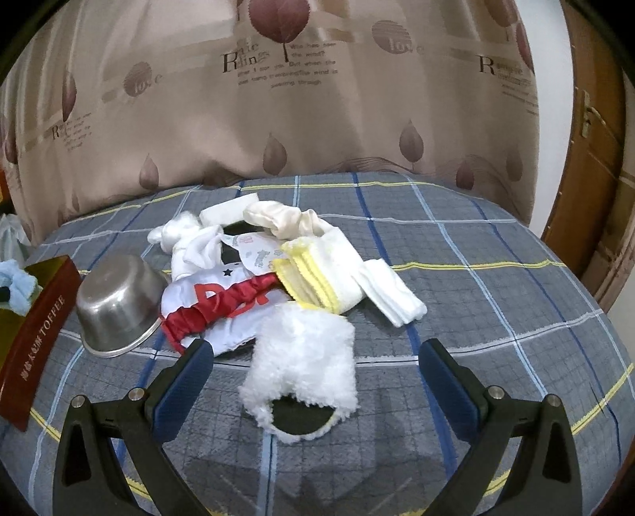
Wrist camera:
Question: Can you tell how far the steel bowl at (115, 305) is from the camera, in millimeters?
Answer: ~155 mm

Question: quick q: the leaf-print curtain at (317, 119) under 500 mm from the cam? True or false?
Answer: true

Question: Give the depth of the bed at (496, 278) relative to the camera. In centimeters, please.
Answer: ~23.0 cm

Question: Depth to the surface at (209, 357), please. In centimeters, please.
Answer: ~9.8 cm

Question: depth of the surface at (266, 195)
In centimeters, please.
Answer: ~39.0 cm

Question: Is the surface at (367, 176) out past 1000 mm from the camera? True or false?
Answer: false

